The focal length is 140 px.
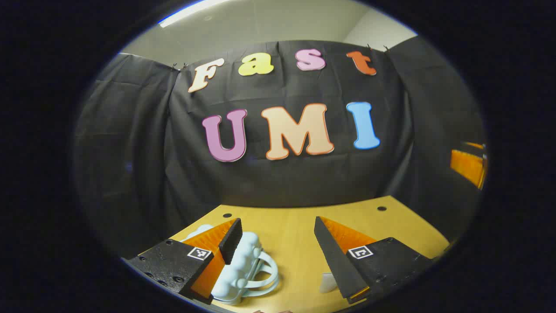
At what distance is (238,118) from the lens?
66.9 centimetres

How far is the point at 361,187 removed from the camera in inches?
24.90

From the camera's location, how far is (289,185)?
0.67 m

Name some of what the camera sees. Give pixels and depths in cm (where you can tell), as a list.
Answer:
- wooden table (296, 235): 43.6 cm
- small white suitcase (239, 270)

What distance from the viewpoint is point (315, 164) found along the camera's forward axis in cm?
64.2

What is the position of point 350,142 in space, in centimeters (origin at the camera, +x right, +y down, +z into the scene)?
(35.4, -8.0, 61.7)

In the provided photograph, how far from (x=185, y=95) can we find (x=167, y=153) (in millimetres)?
480

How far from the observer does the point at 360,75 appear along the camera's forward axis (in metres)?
0.60

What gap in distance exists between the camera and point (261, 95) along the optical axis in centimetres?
65.6

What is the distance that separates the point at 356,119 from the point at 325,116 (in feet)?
0.55

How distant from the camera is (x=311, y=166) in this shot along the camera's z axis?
0.65 meters

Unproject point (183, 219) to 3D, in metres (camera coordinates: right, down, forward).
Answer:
(-0.708, 0.528, 0.767)

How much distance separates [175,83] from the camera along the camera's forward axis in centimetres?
76.5

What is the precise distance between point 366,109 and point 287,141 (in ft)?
1.60

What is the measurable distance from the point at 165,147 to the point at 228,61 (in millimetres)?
817
